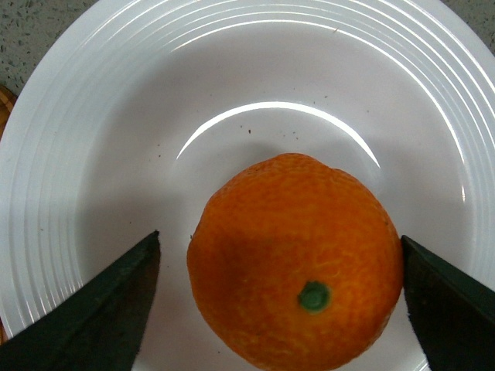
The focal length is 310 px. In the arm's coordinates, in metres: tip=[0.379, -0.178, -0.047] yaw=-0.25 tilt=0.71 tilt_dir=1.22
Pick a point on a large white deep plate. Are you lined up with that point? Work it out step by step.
Large white deep plate: pixel (70, 171)
Going straight down, the gripper lands at: (278, 246)
Gap right in the picture ≈ -0.075 m
Gap up in the picture ≈ 0.026 m
Picture right, in the arm's axes = (cos(yaw), sin(yaw)) = (cos(-0.25), sin(-0.25)) = (0.969, -0.247)
Picture up, in the arm's axes = (-sin(yaw), cos(yaw)) = (0.247, 0.969)
Move = gap right * picture right + gap up * picture up = -0.075 * (0.969, -0.247) + 0.026 * (0.247, 0.969) = (-0.066, 0.044) m
Target = tip + move = (0.379, -0.178) + (-0.066, 0.044) = (0.313, -0.134) m
Length of the move = sqrt((-0.066)^2 + 0.044^2) = 0.079 m
Lined up (within 0.02 m)? 0.079 >= 0.02, so no
